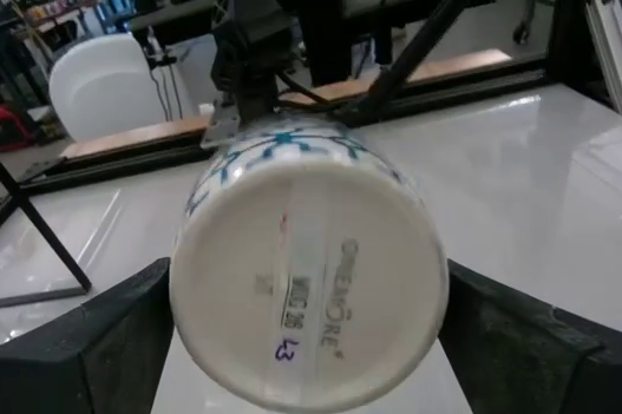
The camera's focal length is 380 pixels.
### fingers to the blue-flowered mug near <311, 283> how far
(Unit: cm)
2.9 centimeters

